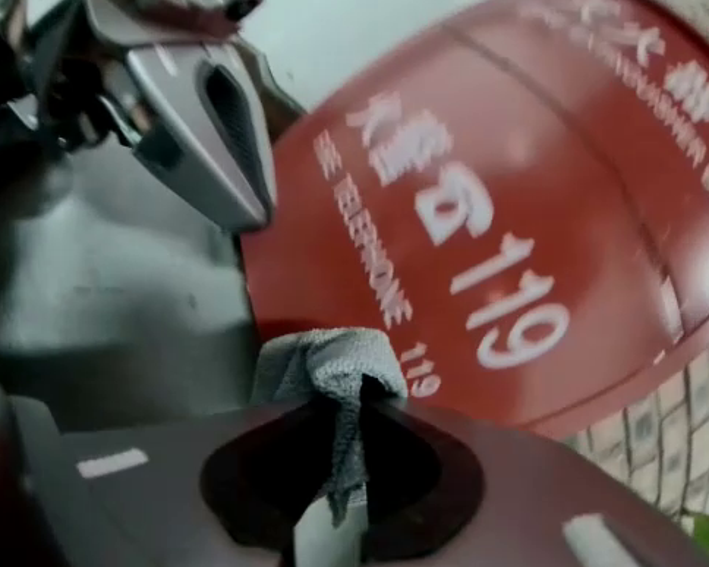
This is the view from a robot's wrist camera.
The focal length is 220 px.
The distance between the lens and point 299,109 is 35.6 cm.
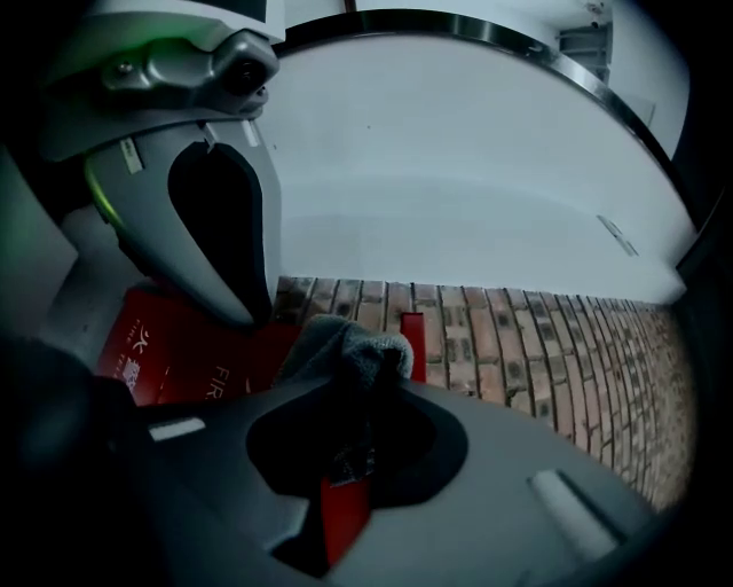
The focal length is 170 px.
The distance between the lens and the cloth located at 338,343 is 11.2 cm.
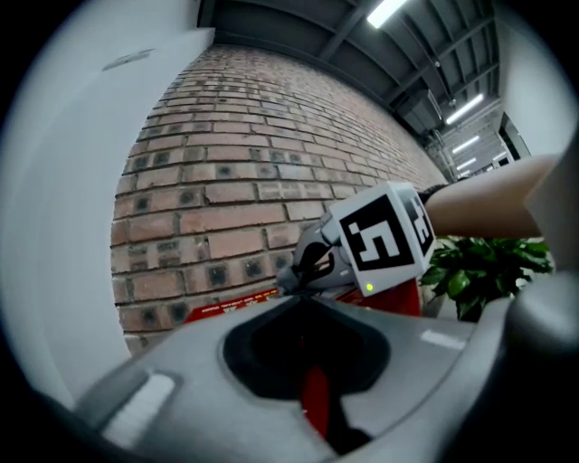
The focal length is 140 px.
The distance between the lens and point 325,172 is 43.7 cm.
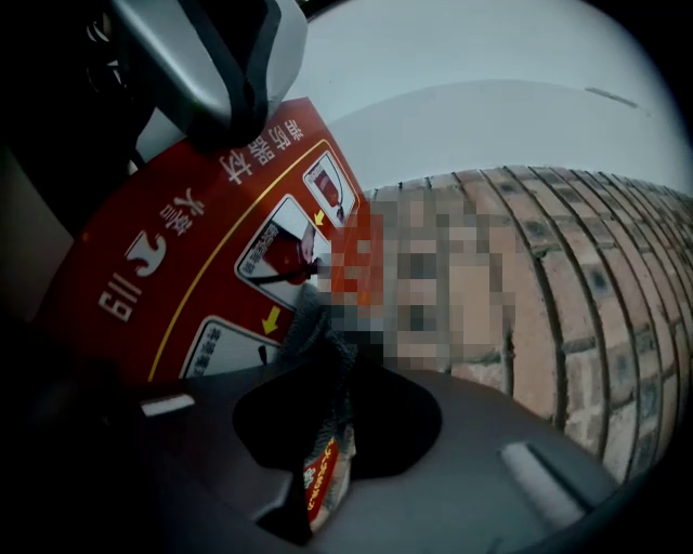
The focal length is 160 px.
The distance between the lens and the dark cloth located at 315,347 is 10.1 cm.
